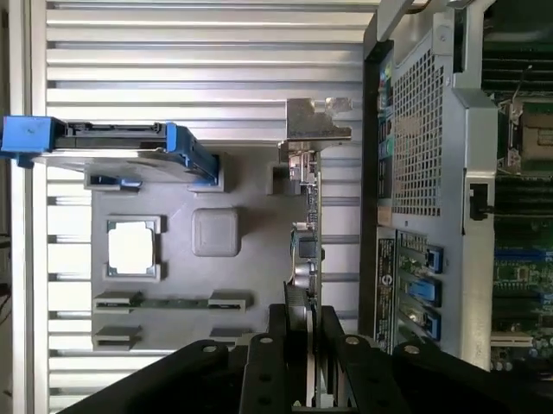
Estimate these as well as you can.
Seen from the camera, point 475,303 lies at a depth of 17.9 cm.
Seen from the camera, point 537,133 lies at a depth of 32.6 cm.
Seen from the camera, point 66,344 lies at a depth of 35.1 cm.
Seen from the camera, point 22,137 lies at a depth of 18.6 cm.
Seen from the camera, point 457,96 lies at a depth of 18.9 cm.
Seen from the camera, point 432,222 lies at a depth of 21.7 cm.
